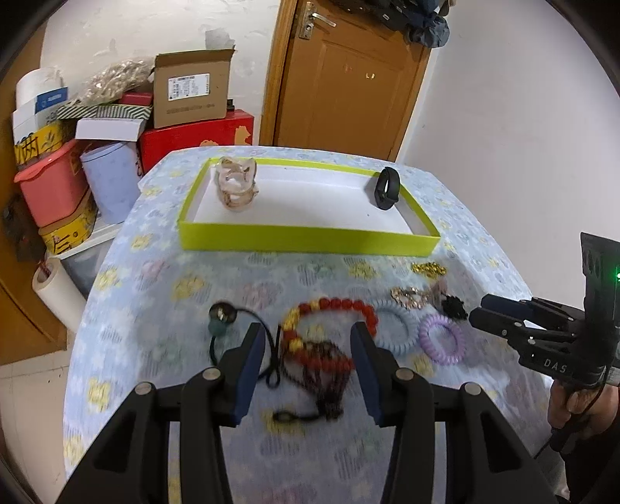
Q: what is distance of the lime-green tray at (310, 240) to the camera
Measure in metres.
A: 0.219
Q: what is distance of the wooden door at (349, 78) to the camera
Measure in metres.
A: 0.823
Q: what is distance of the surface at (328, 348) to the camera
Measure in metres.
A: 0.160
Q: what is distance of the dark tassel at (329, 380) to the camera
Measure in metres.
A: 0.144
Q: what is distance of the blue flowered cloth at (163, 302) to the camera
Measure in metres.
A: 0.164
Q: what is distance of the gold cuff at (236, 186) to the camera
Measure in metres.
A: 0.237
